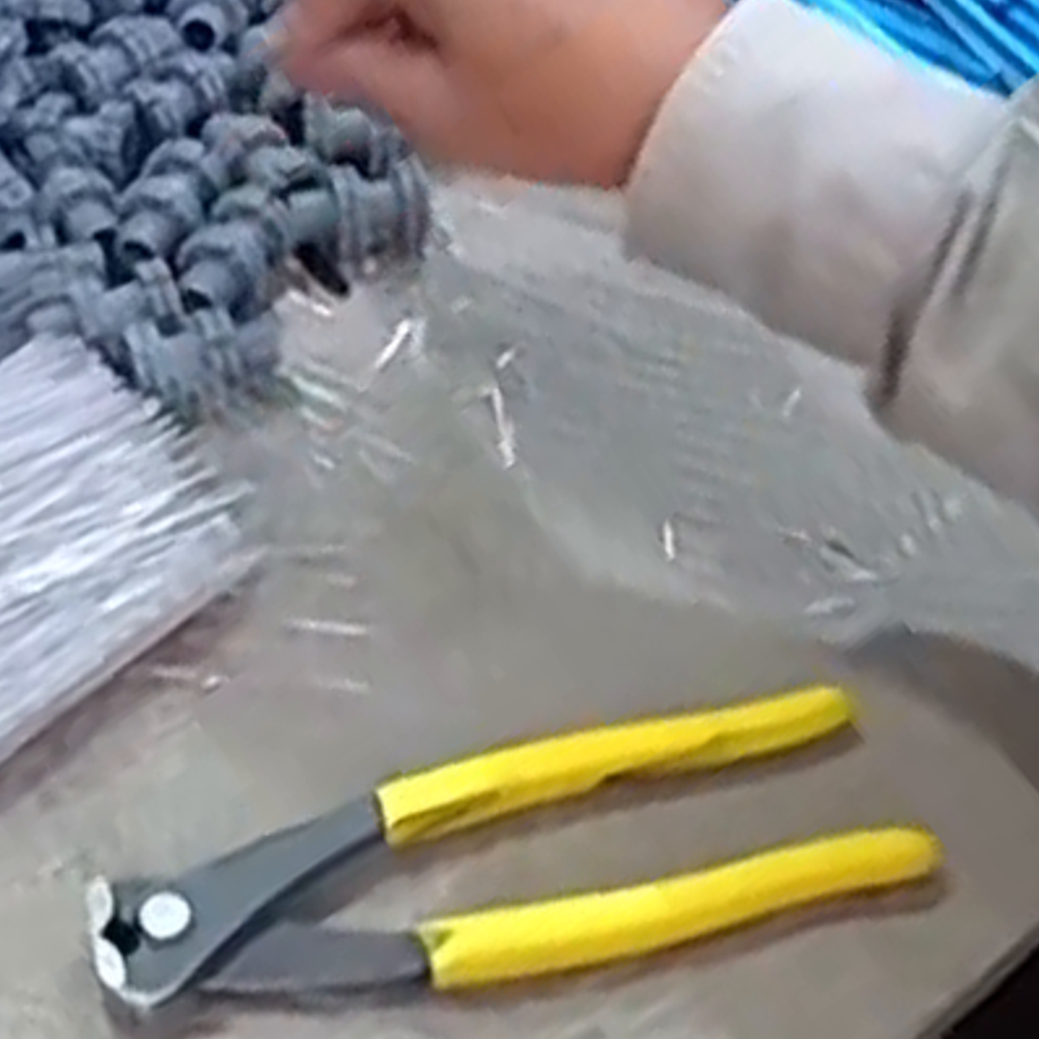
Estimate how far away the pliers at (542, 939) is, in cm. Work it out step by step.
Edge pixels: (121, 1009), (925, 831)
Physical span parallel to the image plane ≈ 16.7 cm
Apparent span = √((925 − 121)² + (1009 − 831)²) = 823 px
Focal length ≈ 1860 px
Distance from the camera = focal length × physical span / apparent span = 1860 × 16.7 / 823 = 37.7 cm
